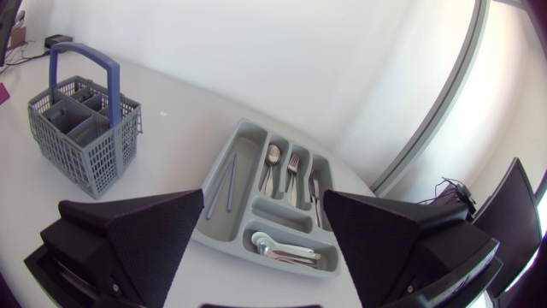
Question: How much greater is the camera distance to the point at <130, 44> than to the point at <187, 118>? Roughly is fine. Spell it out.
Answer: eleven centimetres

Question: The point at <122, 120> — depth? Roughly is fine. Spell it out.
Answer: twenty-three centimetres

Question: How far away does the point at <275, 169> sit from the point where this was shot? Roughly is fine. Spell it out.
Answer: forty-nine centimetres

